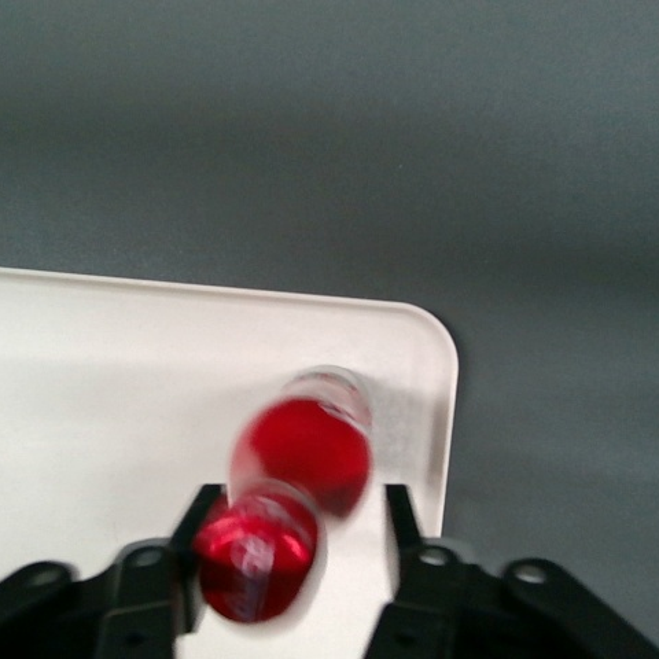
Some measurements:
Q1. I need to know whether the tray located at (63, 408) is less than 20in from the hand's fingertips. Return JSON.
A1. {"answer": true}

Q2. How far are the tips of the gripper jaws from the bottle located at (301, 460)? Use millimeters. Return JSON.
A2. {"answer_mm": 15}

